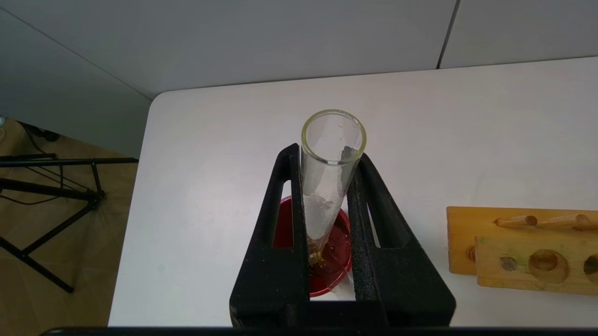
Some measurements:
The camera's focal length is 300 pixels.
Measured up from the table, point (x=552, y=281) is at 8.8 centimetres.
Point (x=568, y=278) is 8.9 centimetres above the table.
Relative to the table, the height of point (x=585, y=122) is 0.0 centimetres.
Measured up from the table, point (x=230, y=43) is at 9.0 centimetres.
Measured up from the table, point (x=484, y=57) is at 1.8 centimetres.
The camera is 33.8 centimetres above the table.
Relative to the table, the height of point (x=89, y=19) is 15.3 centimetres.
